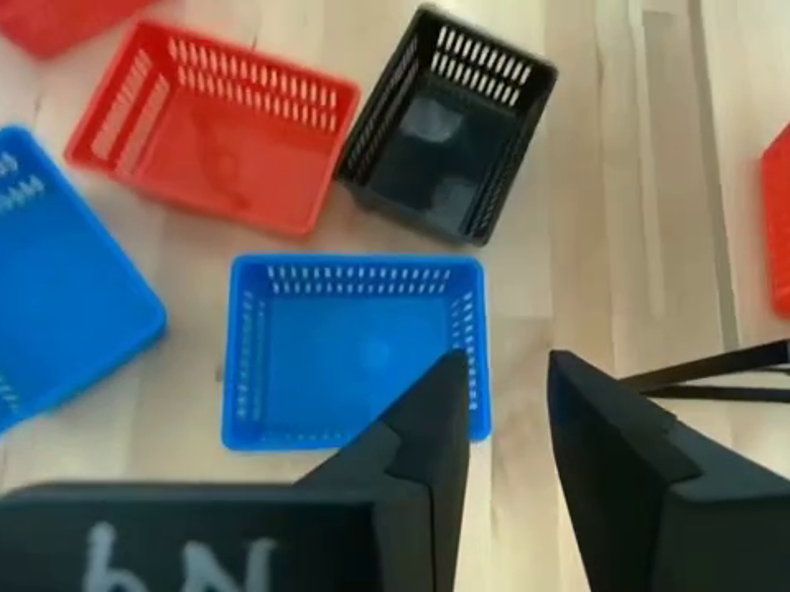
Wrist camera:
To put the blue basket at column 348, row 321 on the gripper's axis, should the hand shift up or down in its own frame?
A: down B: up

A: down

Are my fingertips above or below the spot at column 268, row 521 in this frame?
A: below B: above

B: above

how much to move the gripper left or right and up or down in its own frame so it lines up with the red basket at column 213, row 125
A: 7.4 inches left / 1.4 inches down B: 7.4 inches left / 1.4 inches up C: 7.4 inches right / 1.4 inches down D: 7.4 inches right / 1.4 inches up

B: 7.4 inches left / 1.4 inches up

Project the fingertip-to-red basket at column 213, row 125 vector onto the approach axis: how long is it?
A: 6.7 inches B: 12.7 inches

B: 12.7 inches

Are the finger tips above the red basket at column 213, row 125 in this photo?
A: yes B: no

B: no

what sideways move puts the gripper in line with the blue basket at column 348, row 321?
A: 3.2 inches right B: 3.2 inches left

B: 3.2 inches left

